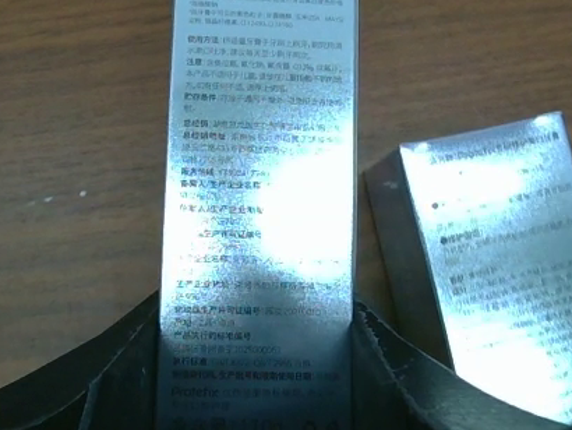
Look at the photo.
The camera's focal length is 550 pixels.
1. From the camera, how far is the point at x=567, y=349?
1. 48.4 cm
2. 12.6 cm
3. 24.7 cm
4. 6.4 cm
2
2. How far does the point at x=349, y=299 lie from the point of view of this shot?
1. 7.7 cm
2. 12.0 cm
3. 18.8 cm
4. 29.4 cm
2
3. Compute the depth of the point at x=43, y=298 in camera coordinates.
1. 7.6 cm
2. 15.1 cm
2
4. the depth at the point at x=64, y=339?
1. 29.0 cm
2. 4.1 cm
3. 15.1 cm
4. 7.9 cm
3
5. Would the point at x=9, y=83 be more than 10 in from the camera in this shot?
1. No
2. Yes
1
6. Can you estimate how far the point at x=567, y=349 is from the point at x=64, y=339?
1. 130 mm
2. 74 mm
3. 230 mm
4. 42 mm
1
